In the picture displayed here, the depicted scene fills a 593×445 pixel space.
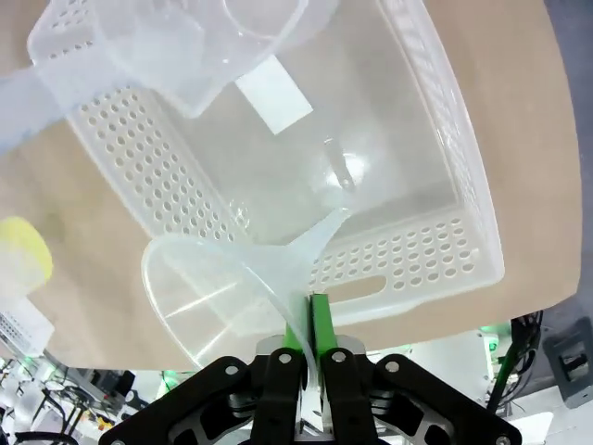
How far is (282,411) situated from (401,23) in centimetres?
21.3

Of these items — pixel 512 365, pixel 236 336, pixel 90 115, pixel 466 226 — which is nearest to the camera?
pixel 236 336

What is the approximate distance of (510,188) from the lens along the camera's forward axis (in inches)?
8.75

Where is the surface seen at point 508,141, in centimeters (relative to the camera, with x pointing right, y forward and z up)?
(15.1, 20.3, 6.2)

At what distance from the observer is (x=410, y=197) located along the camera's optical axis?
9.77 inches

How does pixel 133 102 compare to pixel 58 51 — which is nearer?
pixel 58 51

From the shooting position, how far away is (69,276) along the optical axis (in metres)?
0.439

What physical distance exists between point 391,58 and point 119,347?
621 millimetres

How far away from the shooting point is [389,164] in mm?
238

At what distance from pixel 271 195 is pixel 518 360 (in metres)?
0.495

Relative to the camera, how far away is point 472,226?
21.5 centimetres

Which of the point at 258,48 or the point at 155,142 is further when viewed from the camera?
the point at 155,142

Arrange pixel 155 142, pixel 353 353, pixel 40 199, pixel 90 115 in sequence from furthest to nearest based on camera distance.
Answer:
pixel 40 199
pixel 155 142
pixel 90 115
pixel 353 353

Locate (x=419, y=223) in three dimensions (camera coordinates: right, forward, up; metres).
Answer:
(0.095, 0.252, 0.003)

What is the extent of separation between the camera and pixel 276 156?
10.01 inches

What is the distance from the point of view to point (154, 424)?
73 millimetres

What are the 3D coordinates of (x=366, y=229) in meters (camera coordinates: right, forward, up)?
(0.057, 0.275, -0.002)

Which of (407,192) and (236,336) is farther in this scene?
(407,192)

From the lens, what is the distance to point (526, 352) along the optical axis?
0.458 m

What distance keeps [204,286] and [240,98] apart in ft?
0.470

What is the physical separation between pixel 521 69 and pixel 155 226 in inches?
10.90

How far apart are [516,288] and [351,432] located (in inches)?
11.13

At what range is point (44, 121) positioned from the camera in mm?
118
